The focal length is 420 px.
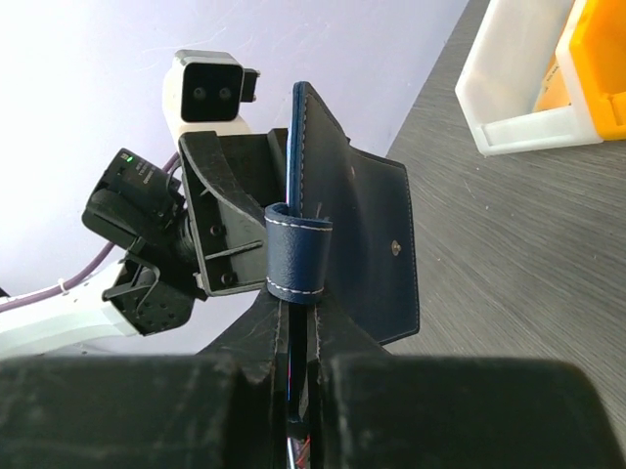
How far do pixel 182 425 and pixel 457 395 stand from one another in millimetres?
21

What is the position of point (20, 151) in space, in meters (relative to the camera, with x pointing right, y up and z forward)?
(-0.447, 0.126, 0.635)

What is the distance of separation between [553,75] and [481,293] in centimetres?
19.7

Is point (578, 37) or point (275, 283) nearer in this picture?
point (275, 283)

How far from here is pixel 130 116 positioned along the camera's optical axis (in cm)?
64.6

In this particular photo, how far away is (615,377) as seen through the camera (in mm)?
242

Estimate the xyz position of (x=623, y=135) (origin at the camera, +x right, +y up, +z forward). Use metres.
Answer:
(0.194, 0.062, 0.262)

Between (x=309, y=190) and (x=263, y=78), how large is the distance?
0.586 meters

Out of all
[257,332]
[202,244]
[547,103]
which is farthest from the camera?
[547,103]

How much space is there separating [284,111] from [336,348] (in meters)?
0.641

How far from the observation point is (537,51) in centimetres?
38.4

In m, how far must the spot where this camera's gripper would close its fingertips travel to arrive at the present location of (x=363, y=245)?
0.032

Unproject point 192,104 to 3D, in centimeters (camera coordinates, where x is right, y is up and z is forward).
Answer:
(-8.0, 8.7, 28.0)

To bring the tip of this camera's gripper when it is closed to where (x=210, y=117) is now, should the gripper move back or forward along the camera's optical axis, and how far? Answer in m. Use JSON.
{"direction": "forward", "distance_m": 0.143}

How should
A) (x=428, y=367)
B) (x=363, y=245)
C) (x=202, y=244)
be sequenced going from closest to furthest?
1. (x=428, y=367)
2. (x=363, y=245)
3. (x=202, y=244)

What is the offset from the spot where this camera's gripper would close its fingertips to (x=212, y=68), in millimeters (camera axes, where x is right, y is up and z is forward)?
(-61, 125, 123)

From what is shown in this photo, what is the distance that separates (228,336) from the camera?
8.9cm

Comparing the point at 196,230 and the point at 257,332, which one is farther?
the point at 196,230

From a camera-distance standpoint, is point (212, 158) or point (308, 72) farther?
point (308, 72)

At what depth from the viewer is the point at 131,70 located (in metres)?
0.624

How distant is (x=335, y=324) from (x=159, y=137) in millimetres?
643

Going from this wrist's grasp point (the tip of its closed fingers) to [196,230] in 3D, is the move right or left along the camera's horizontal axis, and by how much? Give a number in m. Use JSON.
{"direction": "left", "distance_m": 0.065}

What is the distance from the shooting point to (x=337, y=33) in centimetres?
65.3

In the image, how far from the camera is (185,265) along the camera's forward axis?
1.166 ft

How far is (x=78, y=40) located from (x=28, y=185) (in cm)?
23.6

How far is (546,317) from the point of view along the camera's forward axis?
299 millimetres

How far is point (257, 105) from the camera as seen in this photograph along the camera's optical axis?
67.1 centimetres
